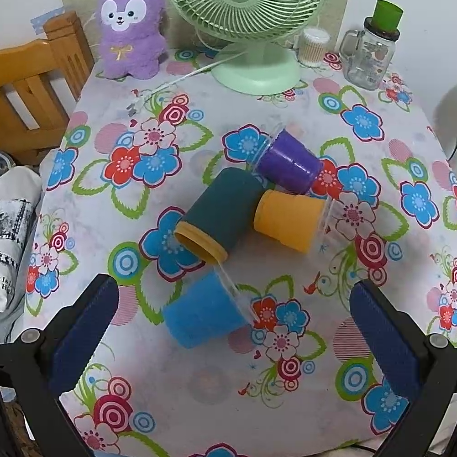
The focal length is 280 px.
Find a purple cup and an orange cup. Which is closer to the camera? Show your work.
Purple cup: pixel (284, 161), depth ≈ 34.1 cm
Orange cup: pixel (294, 221), depth ≈ 29.7 cm
Compare the depths: 29.7 < 34.1
Answer: orange cup
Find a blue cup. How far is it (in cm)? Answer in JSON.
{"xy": [210, 309], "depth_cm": 24.8}
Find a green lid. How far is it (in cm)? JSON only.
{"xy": [388, 15], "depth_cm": 36.2}
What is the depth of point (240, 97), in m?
0.474
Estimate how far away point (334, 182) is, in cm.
39.0
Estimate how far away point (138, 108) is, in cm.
45.1
